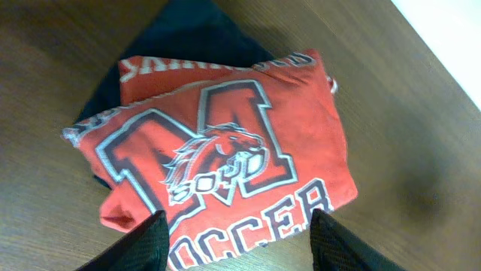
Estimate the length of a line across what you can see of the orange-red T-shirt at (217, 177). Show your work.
Physical span ≈ 16.2 cm
Edge pixels: (189, 86), (241, 253)
Span in pixels = √((241 - 189)² + (253 - 86)²) = 175 px
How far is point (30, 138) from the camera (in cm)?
25.4
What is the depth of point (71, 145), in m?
0.267
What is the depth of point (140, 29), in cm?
29.2
